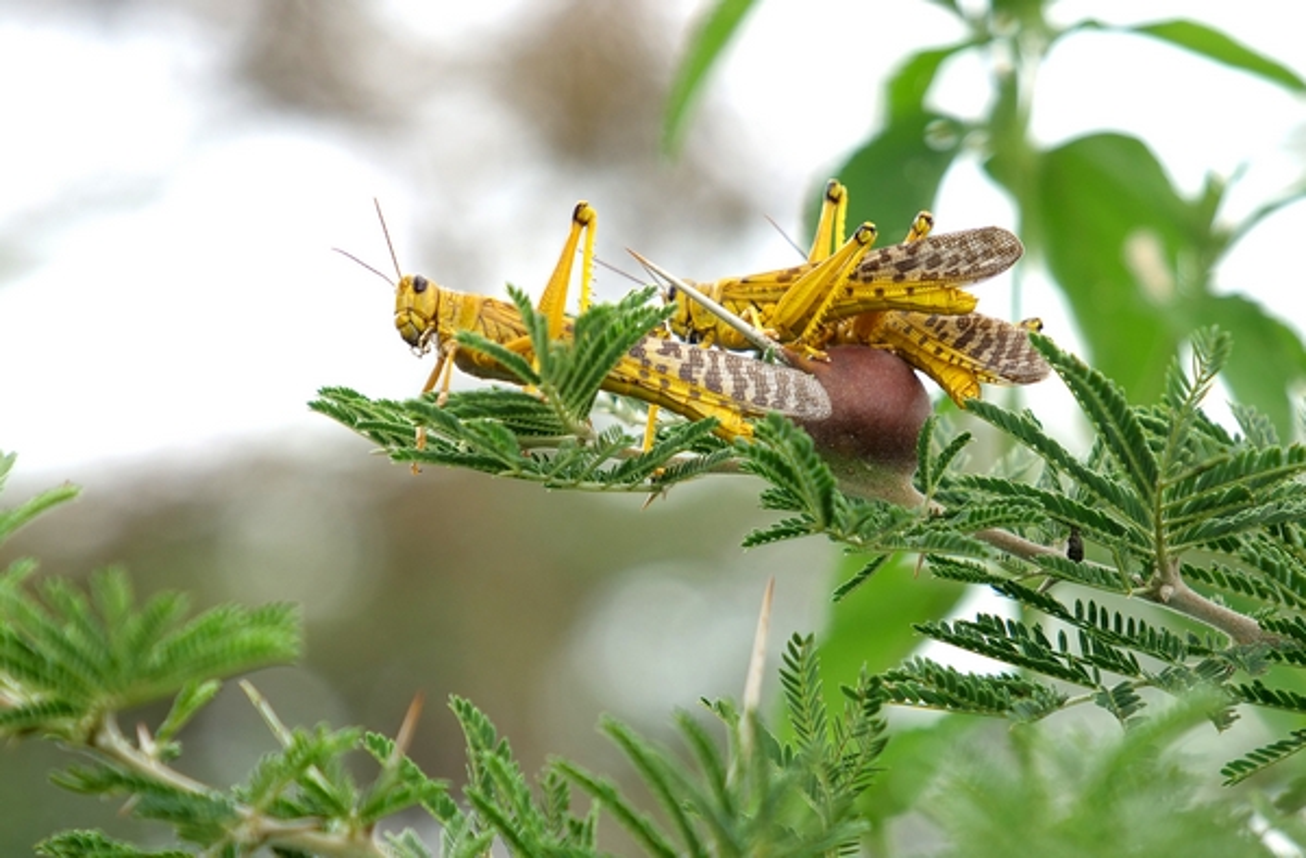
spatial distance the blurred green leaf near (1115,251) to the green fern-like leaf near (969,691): 7.5 inches
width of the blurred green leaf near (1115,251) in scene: 1.4 inches
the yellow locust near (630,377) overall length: 2.6 inches
